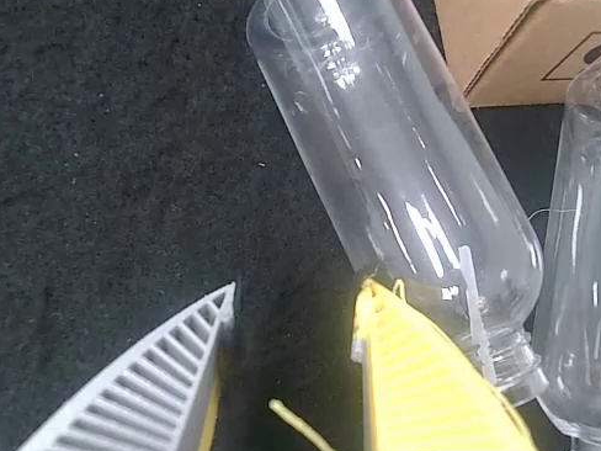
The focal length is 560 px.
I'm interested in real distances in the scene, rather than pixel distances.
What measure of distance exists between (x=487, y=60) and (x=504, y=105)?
0.03m

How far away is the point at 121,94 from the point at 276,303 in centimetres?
8.3

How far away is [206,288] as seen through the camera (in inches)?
6.41

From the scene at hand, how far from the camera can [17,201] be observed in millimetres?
166

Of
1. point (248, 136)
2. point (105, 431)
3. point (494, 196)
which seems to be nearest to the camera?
point (105, 431)

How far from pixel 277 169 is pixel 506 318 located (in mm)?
81

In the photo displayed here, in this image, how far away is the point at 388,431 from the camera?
0.09 m

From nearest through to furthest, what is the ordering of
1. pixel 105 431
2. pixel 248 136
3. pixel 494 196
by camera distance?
pixel 105 431, pixel 494 196, pixel 248 136

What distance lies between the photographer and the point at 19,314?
0.517 feet

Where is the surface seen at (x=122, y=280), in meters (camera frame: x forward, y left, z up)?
(0.162, 0.051, -0.016)

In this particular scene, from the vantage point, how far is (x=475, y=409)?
0.09 metres

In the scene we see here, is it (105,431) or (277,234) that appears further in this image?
(277,234)

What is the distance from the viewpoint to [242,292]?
16.4cm

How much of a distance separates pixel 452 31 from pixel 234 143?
0.08 metres

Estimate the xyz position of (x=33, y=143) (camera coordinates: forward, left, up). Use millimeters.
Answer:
(171, 81, 25)

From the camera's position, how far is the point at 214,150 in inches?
6.89

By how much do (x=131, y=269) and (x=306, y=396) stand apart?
62 millimetres

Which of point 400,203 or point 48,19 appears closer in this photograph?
point 400,203

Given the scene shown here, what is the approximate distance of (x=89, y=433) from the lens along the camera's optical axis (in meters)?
0.09

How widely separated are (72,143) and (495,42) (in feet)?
0.41

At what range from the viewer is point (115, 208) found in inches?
6.59

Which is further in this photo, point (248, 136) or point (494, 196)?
point (248, 136)

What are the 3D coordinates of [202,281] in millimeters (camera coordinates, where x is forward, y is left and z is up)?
(164, 29, -16)
